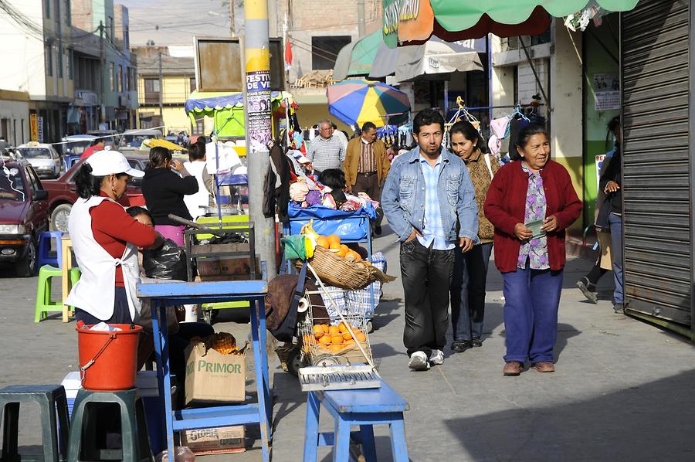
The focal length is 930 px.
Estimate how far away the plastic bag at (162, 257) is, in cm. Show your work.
Endpoints: (142, 259), (186, 259)
Physical size ≈ 30.5 cm
Size in pixels = 186 − 142 = 44 px
Depth = focal length × physical size ÷ size in pixels = 930 × 30.5 ÷ 44 = 644.7 cm
